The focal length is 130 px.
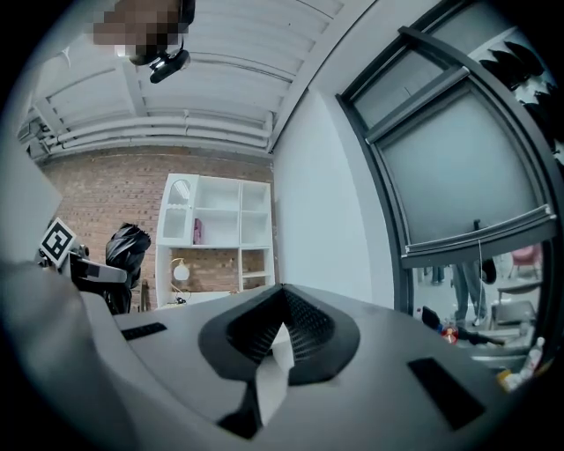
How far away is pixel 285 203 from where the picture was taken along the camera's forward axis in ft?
4.632

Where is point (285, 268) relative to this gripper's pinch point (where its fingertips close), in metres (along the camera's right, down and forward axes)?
(0.000, 0.438, 1.266)

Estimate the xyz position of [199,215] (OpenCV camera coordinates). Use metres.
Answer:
(-0.830, -0.066, 1.151)

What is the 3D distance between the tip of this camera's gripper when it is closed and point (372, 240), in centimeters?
63.7

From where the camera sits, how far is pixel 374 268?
0.544m

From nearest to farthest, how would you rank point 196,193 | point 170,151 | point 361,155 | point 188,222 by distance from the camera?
point 361,155, point 188,222, point 196,193, point 170,151

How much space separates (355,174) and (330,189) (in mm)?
184

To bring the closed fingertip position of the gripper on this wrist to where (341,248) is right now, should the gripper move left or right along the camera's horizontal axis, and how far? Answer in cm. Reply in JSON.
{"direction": "right", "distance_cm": 31.5}

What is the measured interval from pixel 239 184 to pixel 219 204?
319 millimetres

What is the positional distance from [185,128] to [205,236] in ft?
4.180

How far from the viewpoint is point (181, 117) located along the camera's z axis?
0.988 metres

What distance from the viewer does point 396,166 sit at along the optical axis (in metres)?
0.692

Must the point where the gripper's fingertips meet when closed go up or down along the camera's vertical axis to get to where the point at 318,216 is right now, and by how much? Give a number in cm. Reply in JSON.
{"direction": "up", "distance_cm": 9.4}

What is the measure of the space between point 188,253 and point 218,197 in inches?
26.35

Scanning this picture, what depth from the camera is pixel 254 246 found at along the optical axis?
1.168 metres

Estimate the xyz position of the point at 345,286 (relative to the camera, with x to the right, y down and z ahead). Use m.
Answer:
(0.324, 0.348, 0.641)

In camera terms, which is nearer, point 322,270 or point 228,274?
point 322,270

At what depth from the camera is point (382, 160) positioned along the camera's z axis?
73.7 centimetres

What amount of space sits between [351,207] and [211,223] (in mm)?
1261

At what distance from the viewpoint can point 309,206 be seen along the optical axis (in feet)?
3.295

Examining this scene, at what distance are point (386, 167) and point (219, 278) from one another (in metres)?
1.732

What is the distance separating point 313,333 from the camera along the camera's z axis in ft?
0.223

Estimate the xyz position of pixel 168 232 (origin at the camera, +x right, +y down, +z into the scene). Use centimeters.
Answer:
(-97.0, 8.2, 89.4)

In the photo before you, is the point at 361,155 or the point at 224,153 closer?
the point at 361,155

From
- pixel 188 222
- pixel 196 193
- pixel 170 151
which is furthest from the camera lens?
pixel 170 151

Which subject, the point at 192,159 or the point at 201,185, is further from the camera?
the point at 192,159

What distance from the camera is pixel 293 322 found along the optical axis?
8.8 centimetres
